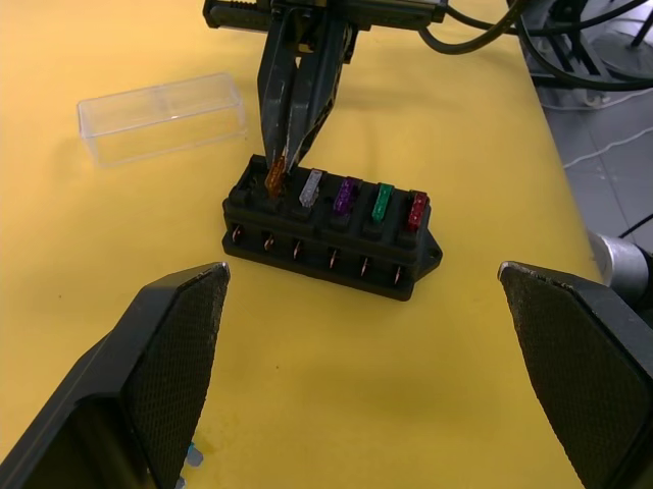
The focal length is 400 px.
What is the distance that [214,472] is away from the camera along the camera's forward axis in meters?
0.138

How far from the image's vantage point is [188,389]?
7.6 centimetres

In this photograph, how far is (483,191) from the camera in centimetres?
22.1

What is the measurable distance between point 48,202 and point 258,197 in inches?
4.89

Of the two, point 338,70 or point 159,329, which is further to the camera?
point 338,70

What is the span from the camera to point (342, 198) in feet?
0.559

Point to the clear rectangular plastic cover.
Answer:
(161, 117)

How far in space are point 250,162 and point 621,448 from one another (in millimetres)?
157

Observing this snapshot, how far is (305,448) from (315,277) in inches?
2.84

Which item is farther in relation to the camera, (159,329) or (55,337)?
(55,337)

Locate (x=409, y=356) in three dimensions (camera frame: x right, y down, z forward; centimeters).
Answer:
(3.4, 4.8, 16.4)

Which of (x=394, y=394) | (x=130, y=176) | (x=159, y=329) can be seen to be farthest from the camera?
(x=130, y=176)

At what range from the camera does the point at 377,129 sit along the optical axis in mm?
247

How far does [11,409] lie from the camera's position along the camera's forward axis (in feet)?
0.489

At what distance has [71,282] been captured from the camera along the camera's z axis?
181 millimetres

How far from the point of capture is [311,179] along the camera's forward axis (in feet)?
0.574

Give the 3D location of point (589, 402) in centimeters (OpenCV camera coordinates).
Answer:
(4.6, 2.9, 7.0)

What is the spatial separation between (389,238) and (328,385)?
0.209ft
